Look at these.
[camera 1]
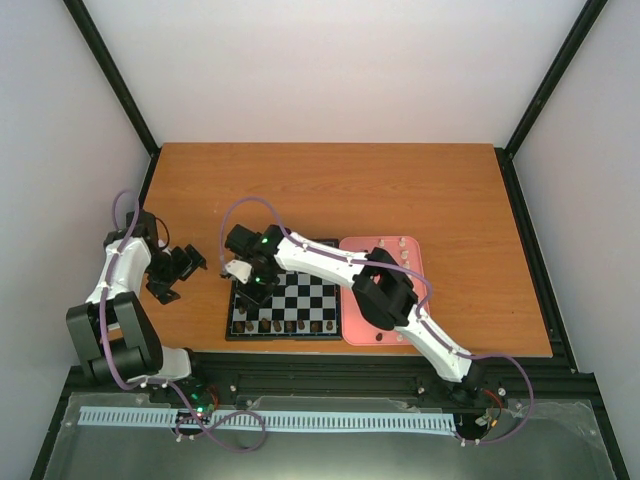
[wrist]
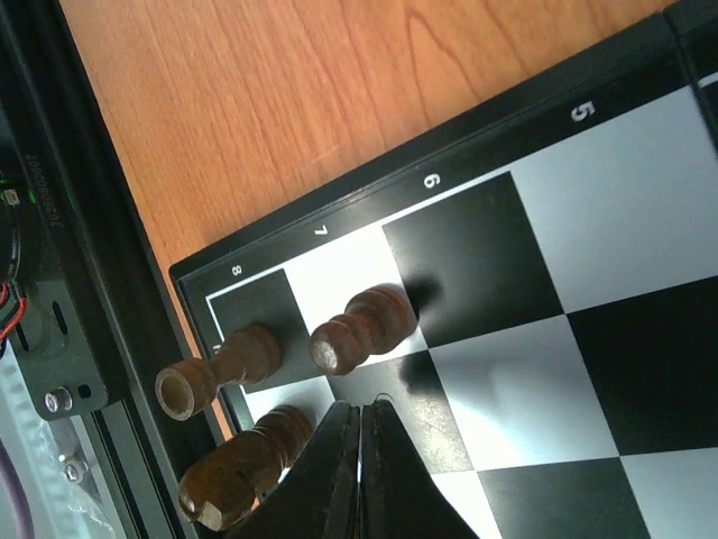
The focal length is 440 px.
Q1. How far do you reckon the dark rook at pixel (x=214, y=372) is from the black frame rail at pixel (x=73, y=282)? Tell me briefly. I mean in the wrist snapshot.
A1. Just about 0.122 m.

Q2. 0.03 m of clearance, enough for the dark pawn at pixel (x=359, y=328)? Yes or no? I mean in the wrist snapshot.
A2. yes

